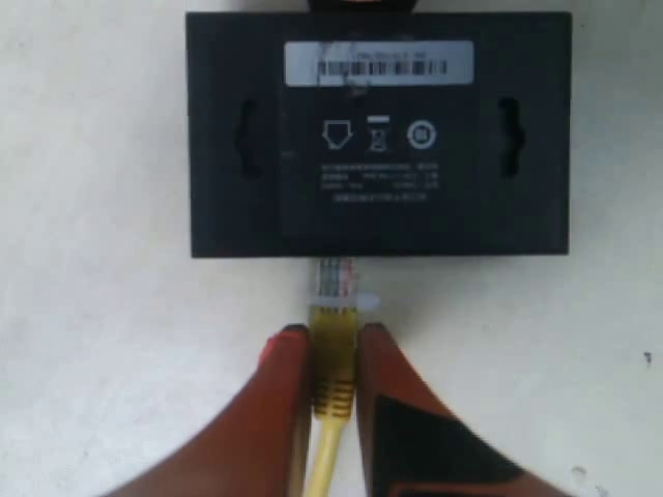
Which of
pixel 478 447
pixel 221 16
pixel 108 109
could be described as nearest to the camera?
pixel 478 447

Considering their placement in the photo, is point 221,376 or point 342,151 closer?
point 342,151

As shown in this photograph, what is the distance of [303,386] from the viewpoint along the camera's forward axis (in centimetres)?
9.4

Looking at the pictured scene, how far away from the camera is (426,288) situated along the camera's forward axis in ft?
0.447

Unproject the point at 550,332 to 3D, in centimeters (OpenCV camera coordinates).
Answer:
(5.9, 2.9, 13.8)

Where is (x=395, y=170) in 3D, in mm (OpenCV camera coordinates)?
(14, -12, 110)

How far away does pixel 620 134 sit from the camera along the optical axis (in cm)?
13.6

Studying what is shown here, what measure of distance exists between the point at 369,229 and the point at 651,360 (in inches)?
3.57

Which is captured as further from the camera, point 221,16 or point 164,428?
point 164,428

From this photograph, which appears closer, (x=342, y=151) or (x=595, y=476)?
(x=342, y=151)

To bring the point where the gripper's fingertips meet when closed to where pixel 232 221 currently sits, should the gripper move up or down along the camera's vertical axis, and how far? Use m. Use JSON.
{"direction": "up", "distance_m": 0.033}

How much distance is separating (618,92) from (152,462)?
157 millimetres

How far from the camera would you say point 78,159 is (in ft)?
0.431

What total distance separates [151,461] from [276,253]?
7.1cm

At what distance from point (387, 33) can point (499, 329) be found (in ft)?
0.268

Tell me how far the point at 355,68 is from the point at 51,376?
0.359ft

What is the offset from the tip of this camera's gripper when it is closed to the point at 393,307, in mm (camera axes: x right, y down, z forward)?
(15, -10, 17)

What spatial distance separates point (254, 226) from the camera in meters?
0.110

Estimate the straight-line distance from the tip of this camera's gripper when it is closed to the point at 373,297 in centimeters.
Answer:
2.3

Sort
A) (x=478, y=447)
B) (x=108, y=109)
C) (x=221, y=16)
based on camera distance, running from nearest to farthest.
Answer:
(x=478, y=447) → (x=221, y=16) → (x=108, y=109)

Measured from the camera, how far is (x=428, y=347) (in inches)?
5.40

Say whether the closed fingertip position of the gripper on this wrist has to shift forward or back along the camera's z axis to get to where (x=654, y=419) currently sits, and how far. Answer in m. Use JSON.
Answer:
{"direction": "forward", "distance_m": 0.021}

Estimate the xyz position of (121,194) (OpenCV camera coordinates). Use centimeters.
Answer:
(-5.4, -0.8, 13.2)

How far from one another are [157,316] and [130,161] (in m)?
0.041

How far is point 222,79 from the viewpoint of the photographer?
0.355 ft

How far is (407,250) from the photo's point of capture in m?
0.112

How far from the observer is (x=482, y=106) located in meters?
0.110
